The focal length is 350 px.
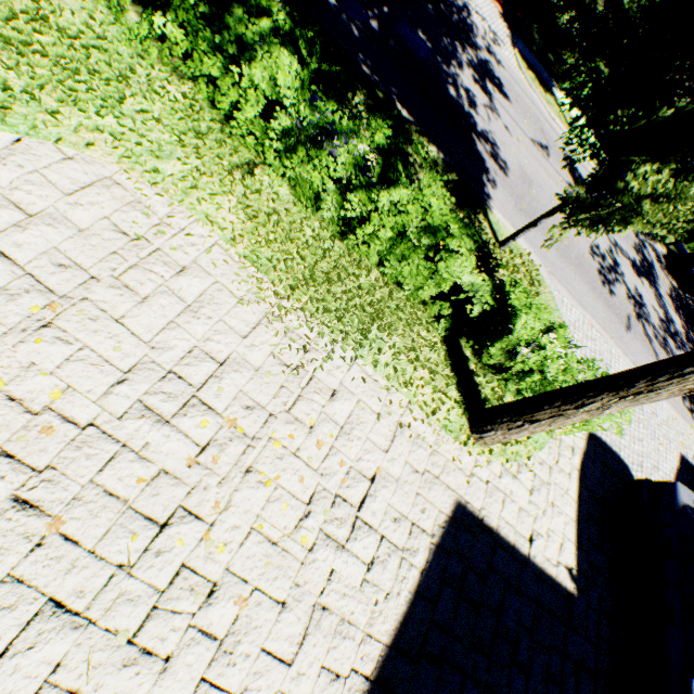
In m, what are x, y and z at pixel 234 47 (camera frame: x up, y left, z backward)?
(3.86, 1.45, -4.47)

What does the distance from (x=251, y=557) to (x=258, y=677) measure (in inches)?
41.0

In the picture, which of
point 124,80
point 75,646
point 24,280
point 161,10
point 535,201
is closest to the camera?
point 75,646

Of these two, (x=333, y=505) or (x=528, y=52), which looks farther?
(x=528, y=52)

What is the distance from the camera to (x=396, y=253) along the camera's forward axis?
570cm

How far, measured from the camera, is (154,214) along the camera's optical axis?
14.4 ft

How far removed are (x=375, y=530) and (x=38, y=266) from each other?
4886 millimetres

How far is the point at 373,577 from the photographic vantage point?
14.0 feet

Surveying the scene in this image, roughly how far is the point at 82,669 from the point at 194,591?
90cm

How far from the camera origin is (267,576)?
3713mm

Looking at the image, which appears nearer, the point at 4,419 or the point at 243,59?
the point at 4,419

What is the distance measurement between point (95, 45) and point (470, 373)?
24.5 ft

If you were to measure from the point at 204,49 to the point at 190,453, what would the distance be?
5214mm

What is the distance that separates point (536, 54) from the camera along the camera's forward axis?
15.7 m

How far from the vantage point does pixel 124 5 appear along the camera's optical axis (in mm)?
4930

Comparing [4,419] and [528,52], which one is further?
[528,52]

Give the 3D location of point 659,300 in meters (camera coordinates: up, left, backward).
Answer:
(1.75, -11.86, -13.16)

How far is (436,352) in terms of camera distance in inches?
242

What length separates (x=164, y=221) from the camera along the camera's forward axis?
14.5 ft

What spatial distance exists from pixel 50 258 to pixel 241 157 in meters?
2.96

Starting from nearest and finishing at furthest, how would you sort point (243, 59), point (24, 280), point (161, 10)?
1. point (24, 280)
2. point (243, 59)
3. point (161, 10)

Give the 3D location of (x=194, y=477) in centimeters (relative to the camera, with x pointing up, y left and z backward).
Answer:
(-138, 161, -368)

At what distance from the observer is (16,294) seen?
11.3ft
